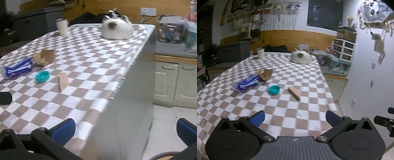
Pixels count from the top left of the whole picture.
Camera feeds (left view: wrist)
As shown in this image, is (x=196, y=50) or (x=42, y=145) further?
(x=196, y=50)

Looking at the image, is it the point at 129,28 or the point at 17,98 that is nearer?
the point at 17,98

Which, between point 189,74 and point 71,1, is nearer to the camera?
point 189,74

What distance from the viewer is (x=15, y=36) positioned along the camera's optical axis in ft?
6.62

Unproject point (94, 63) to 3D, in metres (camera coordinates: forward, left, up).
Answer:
(0.548, 0.013, 0.055)

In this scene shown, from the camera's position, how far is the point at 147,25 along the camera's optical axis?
39.40 inches

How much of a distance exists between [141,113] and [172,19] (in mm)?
968

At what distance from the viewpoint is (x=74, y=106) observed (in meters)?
0.36

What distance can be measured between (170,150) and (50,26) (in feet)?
5.84

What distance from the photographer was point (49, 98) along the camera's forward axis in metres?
0.40

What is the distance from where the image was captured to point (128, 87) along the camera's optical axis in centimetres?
49.9

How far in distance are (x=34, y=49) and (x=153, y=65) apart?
0.74 metres

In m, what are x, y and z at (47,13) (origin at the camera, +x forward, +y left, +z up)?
(1.674, 0.627, 0.766)

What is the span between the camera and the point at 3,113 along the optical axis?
1.186 ft

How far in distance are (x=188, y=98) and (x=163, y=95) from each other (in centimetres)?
23.5

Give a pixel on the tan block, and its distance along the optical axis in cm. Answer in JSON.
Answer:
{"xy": [63, 81], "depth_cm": 44.1}

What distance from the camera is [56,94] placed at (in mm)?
411

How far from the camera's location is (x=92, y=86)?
427mm
